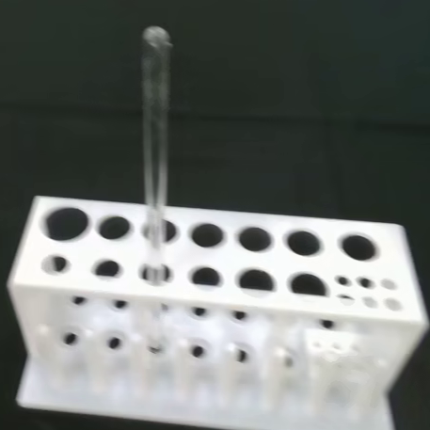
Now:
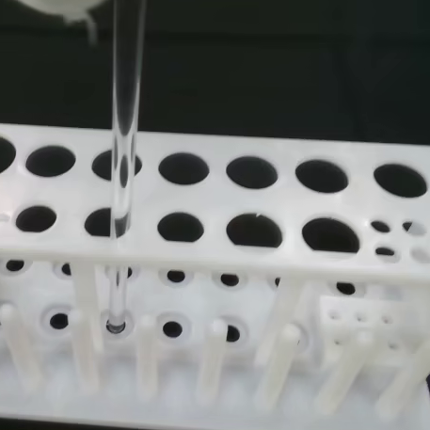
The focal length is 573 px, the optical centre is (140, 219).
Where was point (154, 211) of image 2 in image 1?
[186, 265]
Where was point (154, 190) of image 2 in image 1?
[185, 250]
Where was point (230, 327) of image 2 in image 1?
[241, 351]
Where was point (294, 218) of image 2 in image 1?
[283, 273]
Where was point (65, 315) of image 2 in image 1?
[118, 339]
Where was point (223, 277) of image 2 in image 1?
[234, 313]
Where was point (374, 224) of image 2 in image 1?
[338, 279]
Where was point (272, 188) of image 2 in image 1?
[268, 251]
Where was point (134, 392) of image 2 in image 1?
[169, 396]
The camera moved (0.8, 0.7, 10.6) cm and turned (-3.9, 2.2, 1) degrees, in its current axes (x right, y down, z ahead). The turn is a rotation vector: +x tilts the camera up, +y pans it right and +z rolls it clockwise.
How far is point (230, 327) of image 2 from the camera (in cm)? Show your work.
Same point in image 1: (241, 351)
Lens distortion: small
Corrected for the turn = (241, 351) rotated by (3.9, -2.2, -1) degrees = (219, 308)
Shift in y = 308 - 327 = -19 px
Pixels from centre = 308 - 219 = 89 px
Depth = (focal length · move down - pixels from centre · move ahead) / shift = (573 · 0.7 - 89 · 10.6) / (-19) = (401.1 - 943.4) / (-19) = -542.3 / (-19) = 28.5 cm
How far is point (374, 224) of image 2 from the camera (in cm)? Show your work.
Same point in image 1: (338, 279)
Lens distortion: small
Corrected for the turn = (338, 279) rotated by (3.9, -2.2, -1) degrees = (313, 236)
Shift in x = 313 - 374 = -61 px
Pixels from centre = 313 - 140 = 173 px
Depth = (focal length · move right - pixels from centre · move ahead) / shift = (573 · 0.8 - 173 · 10.6) / (-61) = (458.4 - 1833.8) / (-61) = -1375.4 / (-61) = 22.5 cm
